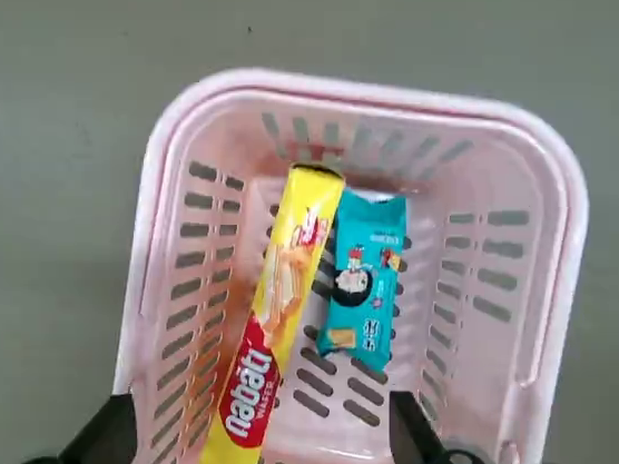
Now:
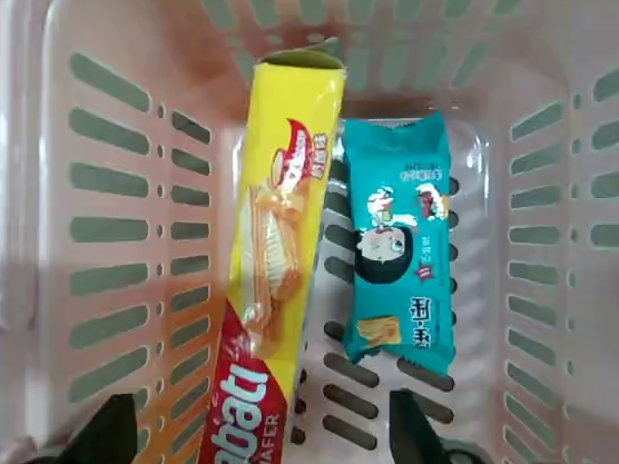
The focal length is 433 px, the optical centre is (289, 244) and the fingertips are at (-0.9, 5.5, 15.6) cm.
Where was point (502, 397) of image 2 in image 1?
[417, 392]
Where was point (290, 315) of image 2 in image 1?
[289, 324]
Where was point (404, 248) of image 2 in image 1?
[366, 285]
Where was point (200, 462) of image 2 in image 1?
[221, 405]
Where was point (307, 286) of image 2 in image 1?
[302, 307]
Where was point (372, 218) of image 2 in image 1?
[348, 262]
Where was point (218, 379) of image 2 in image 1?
[240, 356]
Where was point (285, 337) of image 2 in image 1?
[285, 337]
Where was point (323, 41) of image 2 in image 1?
[334, 158]
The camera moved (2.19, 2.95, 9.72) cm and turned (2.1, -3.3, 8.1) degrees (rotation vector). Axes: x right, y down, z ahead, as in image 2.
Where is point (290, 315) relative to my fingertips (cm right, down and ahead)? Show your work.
Same point in image 1: (289, 324)
Lens distortion: small
Without the rotation = (289, 324) rotated by (-2.1, 3.3, -8.1) degrees = (327, 338)
Shift in x = 327 - 290 = 37 px
Pixels from centre = 327 - 289 = 38 px
Depth = (focal length * move right - pixels from centre * move ahead) / shift = (433 * 2.19 - 38 * 9.72) / 37 = (948.27 - 369.36) / 37 = 578.91 / 37 = 15.6 cm
Right of the camera = (x - centre x) * depth / focal length = (290 - 289) * 15.6 / 433 = 0.0 cm
Down from the camera = (y - centre y) * depth / focal length = (315 - 244) * 15.6 / 433 = 2.6 cm
Offset = (right, down, depth) - fingertips = (0.0, 2.6, 15.6) - (-0.9, 5.5, 15.6) = (0.9, -2.9, 0.0) cm
Would closing now pinch that exact spot? no
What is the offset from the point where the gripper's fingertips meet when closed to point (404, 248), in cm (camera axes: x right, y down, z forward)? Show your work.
Same point in image 1: (366, 285)
Lens distortion: small
Without the rotation = (366, 285) rotated by (-2.1, 3.3, -8.1) degrees = (399, 288)
Shift in y = 288 - 248 = 40 px
Pixels from centre = 288 - 244 = 44 px
Depth = (focal length * move down - pixels from centre * move ahead) / shift = (433 * 2.95 - 44 * 9.72) / 40 = (1277.35 - 427.68) / 40 = 849.67 / 40 = 21.2 cm
Right of the camera = (x - centre x) * depth / focal length = (404 - 289) * 21.2 / 433 = 5.6 cm
Down from the camera = (y - centre y) * depth / focal length = (248 - 244) * 21.2 / 433 = 0.2 cm
Offset = (right, down, depth) - fingertips = (5.6, 0.2, 21.2) - (-0.9, 5.5, 15.6) = (6.5, -5.3, 5.6) cm
Would closing now pinch that exact spot? no
